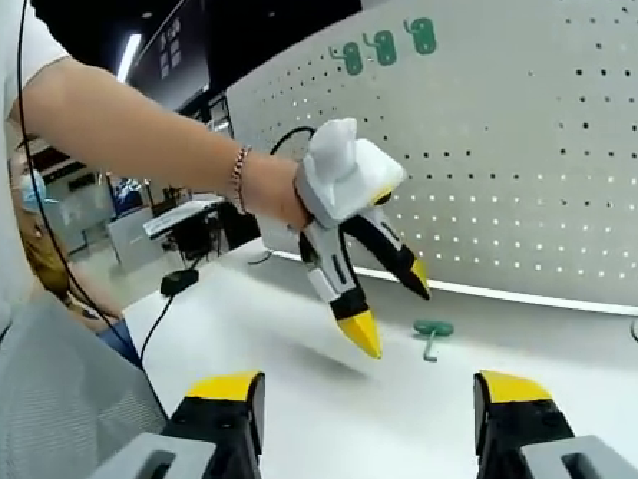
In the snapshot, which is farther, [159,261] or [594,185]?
[159,261]

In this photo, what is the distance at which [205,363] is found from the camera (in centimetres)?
35.3

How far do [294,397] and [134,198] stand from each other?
5194 millimetres

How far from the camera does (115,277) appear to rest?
3599mm

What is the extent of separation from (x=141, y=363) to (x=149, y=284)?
3.063 meters

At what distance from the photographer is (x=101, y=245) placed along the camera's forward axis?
472.7 centimetres

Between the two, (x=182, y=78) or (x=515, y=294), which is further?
(x=182, y=78)

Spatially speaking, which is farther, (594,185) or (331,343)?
(331,343)

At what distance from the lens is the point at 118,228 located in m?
3.583

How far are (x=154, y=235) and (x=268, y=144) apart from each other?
1.611 ft

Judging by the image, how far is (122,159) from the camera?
241 mm

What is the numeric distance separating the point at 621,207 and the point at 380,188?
24.2 centimetres

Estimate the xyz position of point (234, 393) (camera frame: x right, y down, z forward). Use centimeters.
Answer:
(-3.0, 5.1, 9.0)

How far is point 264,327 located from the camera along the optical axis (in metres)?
0.407

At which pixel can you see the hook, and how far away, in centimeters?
(430,340), 28.7 centimeters

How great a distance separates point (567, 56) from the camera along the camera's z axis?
6.51 inches

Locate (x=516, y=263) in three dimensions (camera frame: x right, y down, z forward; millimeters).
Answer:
(221, 28, 289)

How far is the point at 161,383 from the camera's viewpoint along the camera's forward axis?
32.6 cm
